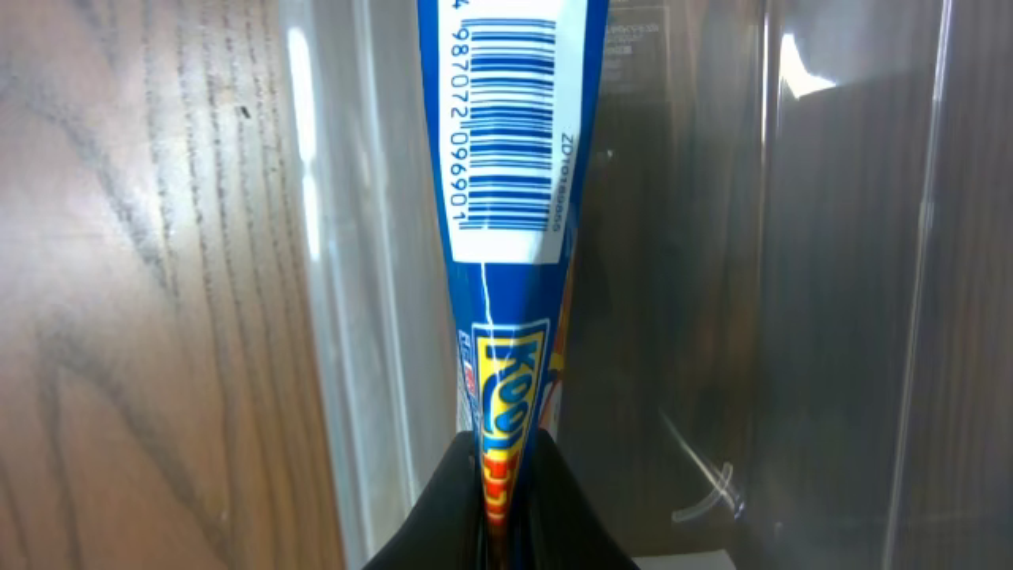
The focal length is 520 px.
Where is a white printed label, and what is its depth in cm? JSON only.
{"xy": [512, 41], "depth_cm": 6.7}
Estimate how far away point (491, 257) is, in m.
0.070
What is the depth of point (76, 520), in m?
0.201
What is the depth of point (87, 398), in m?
0.191
